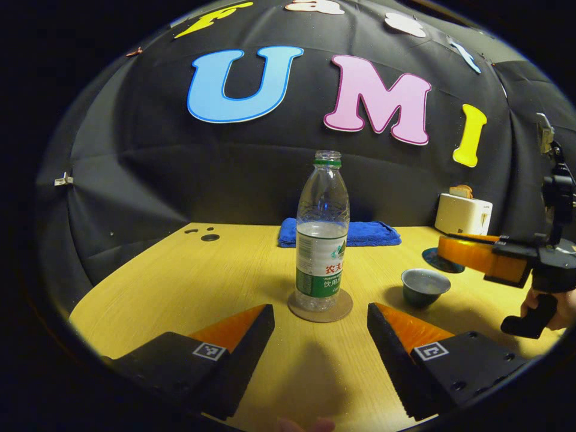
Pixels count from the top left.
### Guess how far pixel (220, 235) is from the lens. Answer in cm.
51.8 centimeters

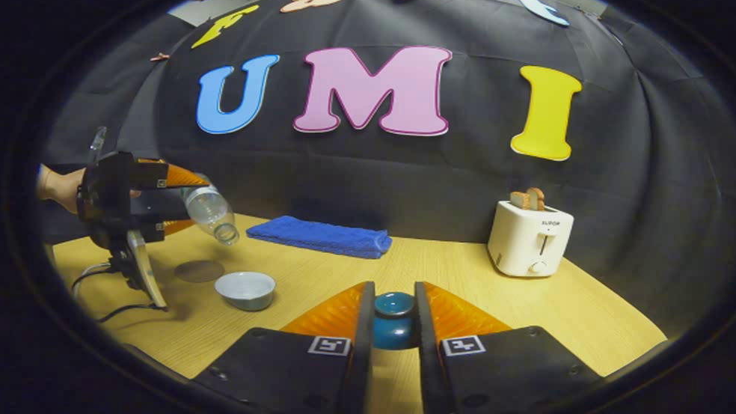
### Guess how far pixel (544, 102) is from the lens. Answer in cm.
36.3 centimeters

